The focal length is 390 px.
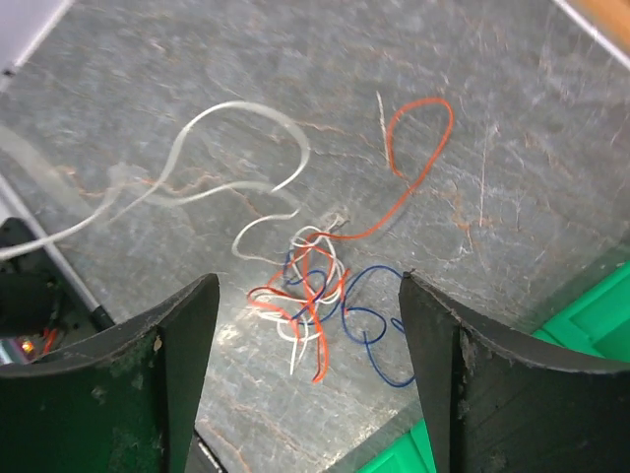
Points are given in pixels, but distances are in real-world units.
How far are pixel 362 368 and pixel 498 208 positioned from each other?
0.170 meters

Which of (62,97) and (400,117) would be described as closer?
(400,117)

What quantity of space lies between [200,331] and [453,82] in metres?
0.298

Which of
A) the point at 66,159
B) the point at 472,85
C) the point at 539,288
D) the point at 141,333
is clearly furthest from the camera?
the point at 66,159

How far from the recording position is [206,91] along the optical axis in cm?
37.9

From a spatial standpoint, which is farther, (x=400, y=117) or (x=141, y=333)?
(x=400, y=117)

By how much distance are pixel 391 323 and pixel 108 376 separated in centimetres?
27.2

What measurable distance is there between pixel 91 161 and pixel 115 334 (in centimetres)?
38.2

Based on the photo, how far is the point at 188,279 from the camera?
1.200ft

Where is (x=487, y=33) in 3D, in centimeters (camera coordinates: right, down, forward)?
(14.6, -17.1, 31.9)

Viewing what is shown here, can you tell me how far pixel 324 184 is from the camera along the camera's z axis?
1.121ft

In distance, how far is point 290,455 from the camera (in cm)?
32.8

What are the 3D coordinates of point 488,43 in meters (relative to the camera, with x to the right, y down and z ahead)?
(0.146, -0.161, 0.318)

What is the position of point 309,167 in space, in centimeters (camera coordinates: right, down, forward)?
(-0.3, -6.3, 34.6)

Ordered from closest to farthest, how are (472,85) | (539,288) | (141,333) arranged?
(141,333) → (539,288) → (472,85)

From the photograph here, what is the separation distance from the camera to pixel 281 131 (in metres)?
0.356

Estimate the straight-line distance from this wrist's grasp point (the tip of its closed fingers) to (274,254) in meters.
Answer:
0.201

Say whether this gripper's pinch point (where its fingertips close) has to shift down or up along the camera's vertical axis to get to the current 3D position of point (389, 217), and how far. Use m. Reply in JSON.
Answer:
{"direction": "up", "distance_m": 0.035}

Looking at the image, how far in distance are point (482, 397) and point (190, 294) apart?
0.087 m

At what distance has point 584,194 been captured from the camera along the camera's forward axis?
292 millimetres

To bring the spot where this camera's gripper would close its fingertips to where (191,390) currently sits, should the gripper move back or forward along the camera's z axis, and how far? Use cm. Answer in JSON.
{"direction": "back", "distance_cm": 3.3}

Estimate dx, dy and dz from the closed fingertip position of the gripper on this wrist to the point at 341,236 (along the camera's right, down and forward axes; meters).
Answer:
(0.026, -0.018, 0.185)

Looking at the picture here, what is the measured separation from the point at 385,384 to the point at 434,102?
0.239m

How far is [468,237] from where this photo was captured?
30.9cm

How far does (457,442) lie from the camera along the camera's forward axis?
9.4 cm

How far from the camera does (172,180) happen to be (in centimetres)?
37.9

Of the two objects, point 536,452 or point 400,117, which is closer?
point 536,452
